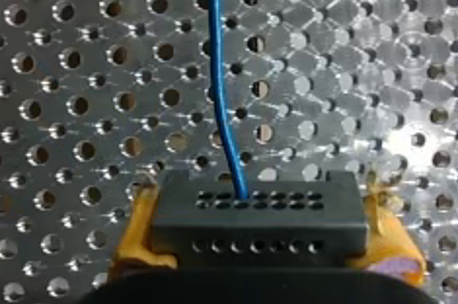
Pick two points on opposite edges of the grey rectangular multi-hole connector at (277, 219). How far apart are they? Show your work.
Real size ≈ 4.0 cm
Edges: (154, 219), (365, 219)
Size in the image = 365 - 154 = 211 px
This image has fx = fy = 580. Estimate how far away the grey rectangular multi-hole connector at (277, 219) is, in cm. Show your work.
Distance = focal length · real size / size in the image = 580 · 4.0 / 211 = 11.0 cm
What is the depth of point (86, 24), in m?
0.252
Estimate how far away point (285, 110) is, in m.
0.263
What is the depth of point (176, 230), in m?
0.111
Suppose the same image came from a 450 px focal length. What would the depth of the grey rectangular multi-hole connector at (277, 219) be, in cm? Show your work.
Distance = focal length · real size / size in the image = 450 · 4.0 / 211 = 8.5 cm
